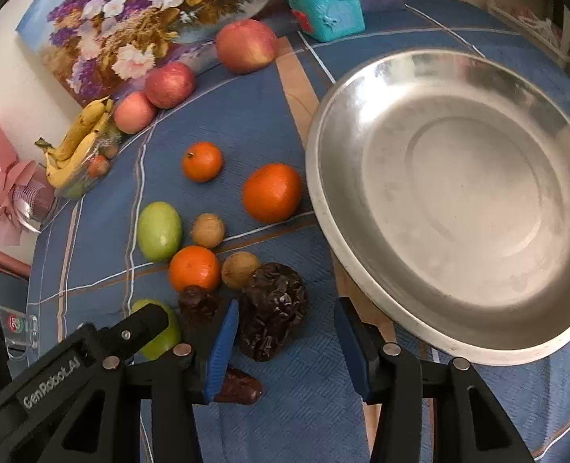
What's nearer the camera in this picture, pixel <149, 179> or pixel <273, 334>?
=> pixel <273, 334>
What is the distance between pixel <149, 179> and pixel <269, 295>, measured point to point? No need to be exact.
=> 220 mm
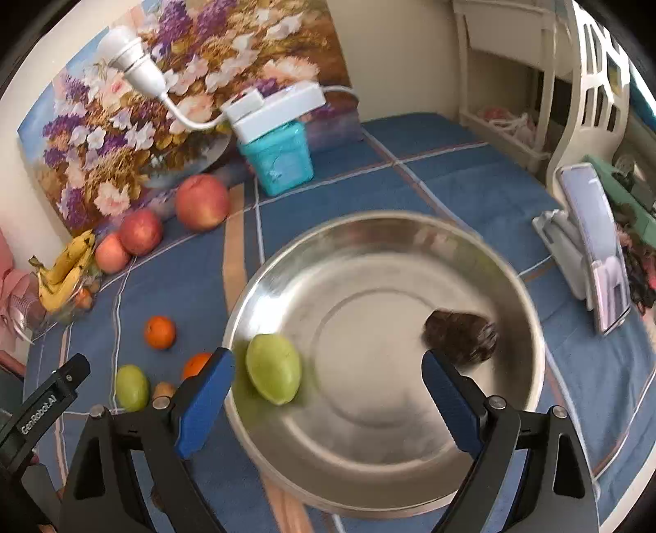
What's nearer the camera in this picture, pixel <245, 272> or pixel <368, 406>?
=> pixel <368, 406>
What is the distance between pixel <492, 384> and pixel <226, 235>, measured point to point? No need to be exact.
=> 314 mm
